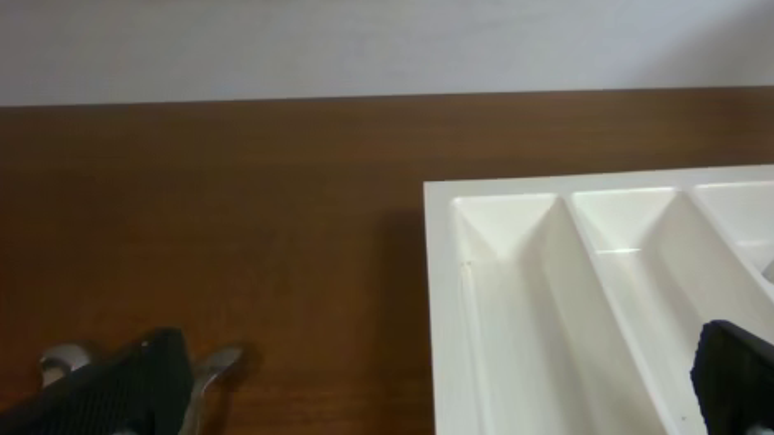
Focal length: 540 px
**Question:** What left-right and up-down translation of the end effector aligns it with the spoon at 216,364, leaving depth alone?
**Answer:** 12.6 centimeters left, then 15.5 centimeters down

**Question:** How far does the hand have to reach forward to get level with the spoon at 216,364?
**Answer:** ~14.1 centimeters

